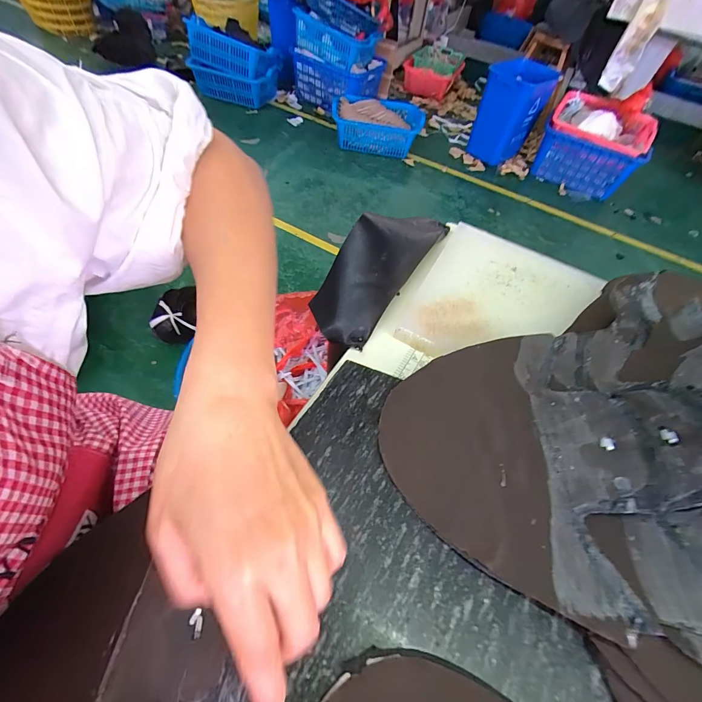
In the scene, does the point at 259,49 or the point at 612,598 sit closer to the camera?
the point at 612,598

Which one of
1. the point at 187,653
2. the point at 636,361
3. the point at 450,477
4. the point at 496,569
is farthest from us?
the point at 636,361

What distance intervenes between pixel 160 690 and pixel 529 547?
213mm

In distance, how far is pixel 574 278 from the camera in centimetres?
37.5

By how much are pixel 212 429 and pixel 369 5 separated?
2.00 metres

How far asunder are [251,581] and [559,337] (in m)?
0.29

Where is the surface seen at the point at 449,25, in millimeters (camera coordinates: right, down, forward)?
(583, -1920, 2003)

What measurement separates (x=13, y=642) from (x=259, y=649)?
0.588 feet

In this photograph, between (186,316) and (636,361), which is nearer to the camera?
(636,361)

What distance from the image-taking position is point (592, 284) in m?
0.37

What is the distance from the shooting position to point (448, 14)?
6.346ft

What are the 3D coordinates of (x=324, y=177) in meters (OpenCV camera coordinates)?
(-0.143, -0.925, 1.808)

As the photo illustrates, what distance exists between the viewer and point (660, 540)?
0.20 meters

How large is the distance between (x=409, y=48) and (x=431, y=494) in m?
2.63

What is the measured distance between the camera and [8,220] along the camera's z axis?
157 millimetres

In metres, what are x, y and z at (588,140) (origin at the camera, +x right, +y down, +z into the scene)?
(1.095, -0.970, 1.568)

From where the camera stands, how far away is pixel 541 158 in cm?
173.0

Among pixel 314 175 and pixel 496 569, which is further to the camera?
pixel 314 175

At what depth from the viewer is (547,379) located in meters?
0.28

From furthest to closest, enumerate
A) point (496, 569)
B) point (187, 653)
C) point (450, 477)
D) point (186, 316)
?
point (186, 316) → point (450, 477) → point (496, 569) → point (187, 653)

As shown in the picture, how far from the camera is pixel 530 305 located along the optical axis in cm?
34.0

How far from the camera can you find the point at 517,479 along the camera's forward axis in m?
0.23

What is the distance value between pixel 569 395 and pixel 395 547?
0.557 feet
